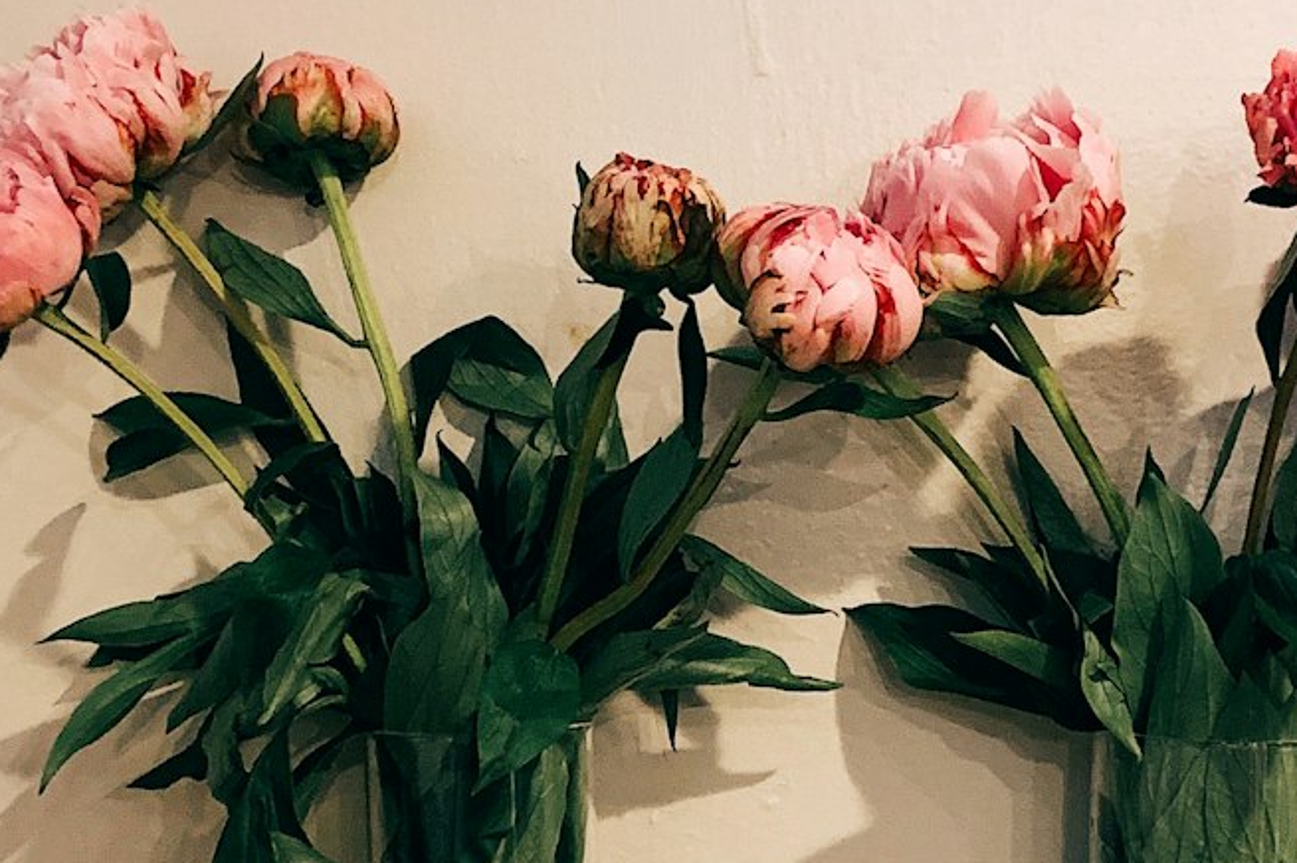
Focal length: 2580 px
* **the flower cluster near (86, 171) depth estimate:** 95 centimeters
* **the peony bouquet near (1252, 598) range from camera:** 95 centimeters
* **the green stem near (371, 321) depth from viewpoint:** 99 centimeters
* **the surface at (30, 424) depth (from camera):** 103 centimeters
